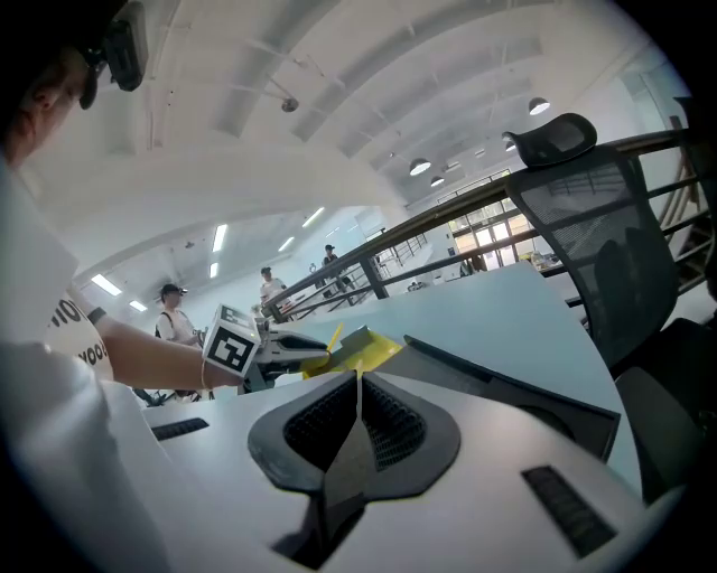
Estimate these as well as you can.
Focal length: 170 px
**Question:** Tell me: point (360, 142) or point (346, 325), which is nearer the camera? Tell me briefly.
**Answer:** It looks like point (346, 325) is nearer.

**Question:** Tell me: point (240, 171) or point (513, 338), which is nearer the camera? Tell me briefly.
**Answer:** It looks like point (513, 338) is nearer.

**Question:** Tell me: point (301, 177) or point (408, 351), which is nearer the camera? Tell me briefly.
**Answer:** It looks like point (408, 351) is nearer.

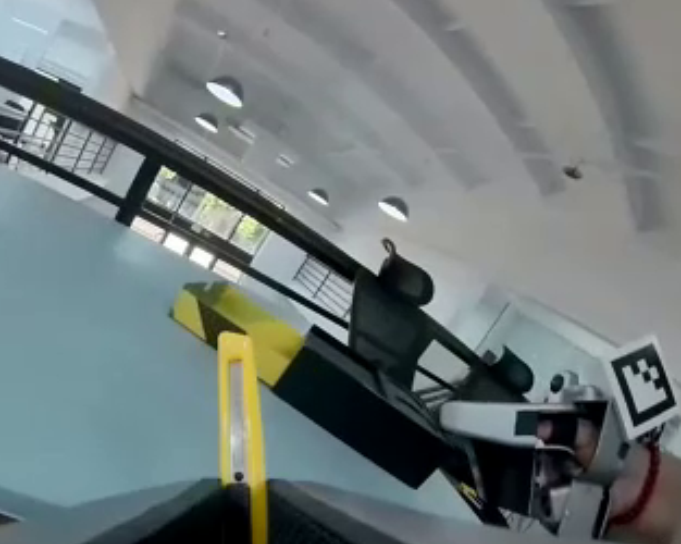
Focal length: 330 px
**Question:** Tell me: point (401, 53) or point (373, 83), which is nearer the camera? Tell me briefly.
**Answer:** It looks like point (401, 53) is nearer.

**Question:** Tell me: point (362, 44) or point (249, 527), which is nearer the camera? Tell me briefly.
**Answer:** It looks like point (249, 527) is nearer.

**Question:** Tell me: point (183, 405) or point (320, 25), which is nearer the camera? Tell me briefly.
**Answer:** It looks like point (183, 405) is nearer.

